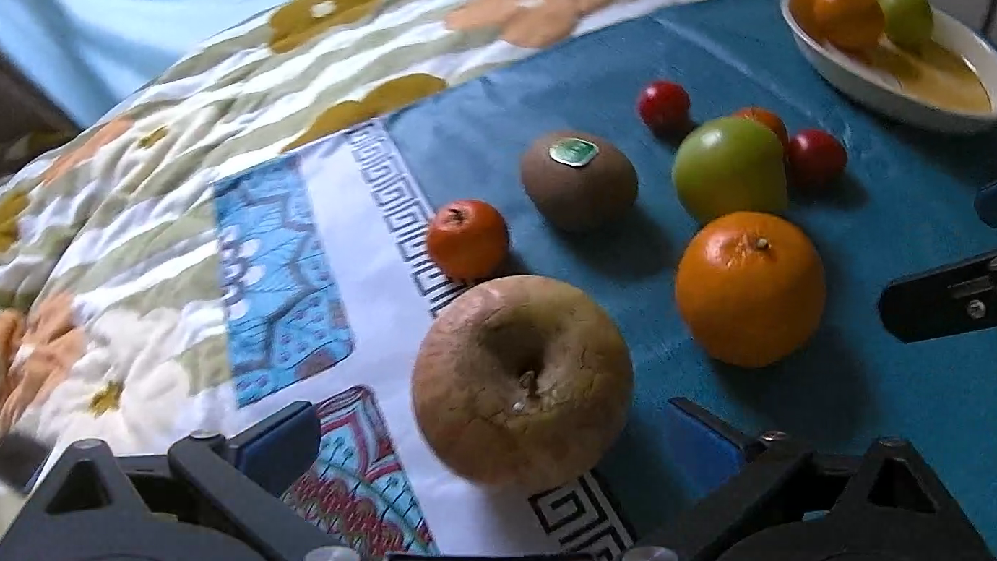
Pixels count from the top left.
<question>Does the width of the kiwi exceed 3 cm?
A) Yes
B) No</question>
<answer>A</answer>
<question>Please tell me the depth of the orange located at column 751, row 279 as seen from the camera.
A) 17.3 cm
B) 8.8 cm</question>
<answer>A</answer>
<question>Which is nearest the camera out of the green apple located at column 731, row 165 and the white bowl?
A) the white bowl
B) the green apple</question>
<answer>B</answer>
